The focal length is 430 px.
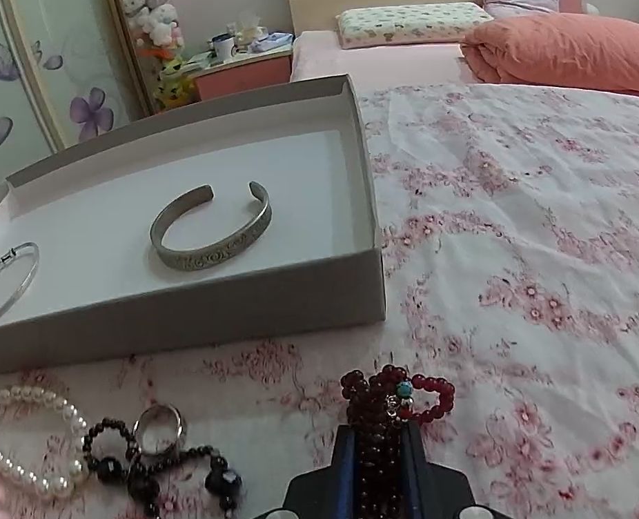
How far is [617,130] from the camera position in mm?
265

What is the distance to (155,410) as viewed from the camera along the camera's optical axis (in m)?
0.14

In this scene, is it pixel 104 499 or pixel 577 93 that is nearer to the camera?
pixel 104 499

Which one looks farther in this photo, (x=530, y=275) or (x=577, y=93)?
(x=577, y=93)

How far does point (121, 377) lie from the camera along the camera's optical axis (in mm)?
164

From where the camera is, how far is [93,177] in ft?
1.08

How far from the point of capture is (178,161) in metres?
0.31

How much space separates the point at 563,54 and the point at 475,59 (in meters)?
0.42

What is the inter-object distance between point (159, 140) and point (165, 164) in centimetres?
2.8

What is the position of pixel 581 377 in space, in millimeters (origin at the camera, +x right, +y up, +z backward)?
(92, -39, -125)

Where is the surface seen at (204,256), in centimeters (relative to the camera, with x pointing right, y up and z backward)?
(-5.5, 0.3, -19.9)

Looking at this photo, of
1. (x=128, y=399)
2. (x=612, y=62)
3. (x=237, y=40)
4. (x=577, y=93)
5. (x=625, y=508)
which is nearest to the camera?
(x=625, y=508)

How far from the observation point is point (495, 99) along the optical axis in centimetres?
32.0

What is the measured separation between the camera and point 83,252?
246 mm

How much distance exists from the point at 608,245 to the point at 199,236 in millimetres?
210

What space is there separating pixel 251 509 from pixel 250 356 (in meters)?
0.06

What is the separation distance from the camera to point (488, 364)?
0.450ft

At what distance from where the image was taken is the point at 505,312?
0.15m

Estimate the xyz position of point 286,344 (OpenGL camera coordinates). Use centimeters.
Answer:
(-1.3, -3.2, -16.1)

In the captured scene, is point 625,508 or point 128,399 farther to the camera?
point 128,399

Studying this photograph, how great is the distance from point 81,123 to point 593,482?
2.01 m

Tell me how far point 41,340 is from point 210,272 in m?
0.09

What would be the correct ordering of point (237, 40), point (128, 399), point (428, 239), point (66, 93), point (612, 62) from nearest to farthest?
1. point (128, 399)
2. point (428, 239)
3. point (612, 62)
4. point (66, 93)
5. point (237, 40)
